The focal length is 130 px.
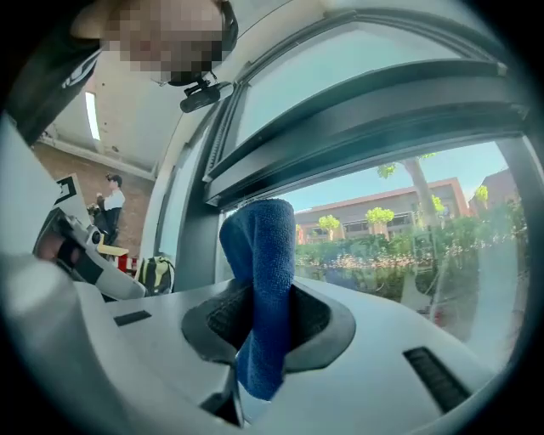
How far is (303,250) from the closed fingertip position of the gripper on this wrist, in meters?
0.183

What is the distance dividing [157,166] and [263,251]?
13.343 feet

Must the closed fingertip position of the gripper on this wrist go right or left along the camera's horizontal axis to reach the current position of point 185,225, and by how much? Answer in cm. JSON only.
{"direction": "left", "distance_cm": 25.6}

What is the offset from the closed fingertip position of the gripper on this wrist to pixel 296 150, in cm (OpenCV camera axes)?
(4.5, -15.3, 8.3)

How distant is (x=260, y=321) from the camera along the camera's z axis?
3.04 inches

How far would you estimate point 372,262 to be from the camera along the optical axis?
18.6cm

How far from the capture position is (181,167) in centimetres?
168.3

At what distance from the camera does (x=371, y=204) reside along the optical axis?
19.8 centimetres

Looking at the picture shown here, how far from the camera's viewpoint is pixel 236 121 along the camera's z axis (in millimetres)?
497

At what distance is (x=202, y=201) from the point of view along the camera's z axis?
15.68 inches

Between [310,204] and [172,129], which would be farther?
[172,129]

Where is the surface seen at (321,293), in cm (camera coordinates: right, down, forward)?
(3.1, 5.0, 6.9)

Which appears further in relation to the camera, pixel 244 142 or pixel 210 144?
pixel 210 144

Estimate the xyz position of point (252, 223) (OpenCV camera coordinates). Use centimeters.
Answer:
(-1.6, 0.8, 10.2)

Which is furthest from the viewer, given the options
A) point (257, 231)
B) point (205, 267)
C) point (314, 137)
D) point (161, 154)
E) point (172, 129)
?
point (161, 154)

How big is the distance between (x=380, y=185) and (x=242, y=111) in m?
0.661

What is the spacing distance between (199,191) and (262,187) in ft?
0.804

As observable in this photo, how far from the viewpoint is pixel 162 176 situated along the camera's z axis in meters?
2.228

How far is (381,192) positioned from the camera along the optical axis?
0.188 metres

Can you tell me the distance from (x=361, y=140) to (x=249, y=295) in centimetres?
23.7

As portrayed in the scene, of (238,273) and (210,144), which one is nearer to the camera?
(238,273)

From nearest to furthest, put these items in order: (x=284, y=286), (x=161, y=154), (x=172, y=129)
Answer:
(x=284, y=286) < (x=172, y=129) < (x=161, y=154)

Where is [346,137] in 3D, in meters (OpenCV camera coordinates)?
(0.105, -0.108, 0.150)

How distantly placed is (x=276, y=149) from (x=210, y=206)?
0.314m

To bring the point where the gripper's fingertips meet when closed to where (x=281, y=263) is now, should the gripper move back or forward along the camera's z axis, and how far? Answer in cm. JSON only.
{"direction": "back", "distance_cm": 2.6}

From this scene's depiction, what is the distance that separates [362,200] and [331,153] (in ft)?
0.348

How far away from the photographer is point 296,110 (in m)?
0.182
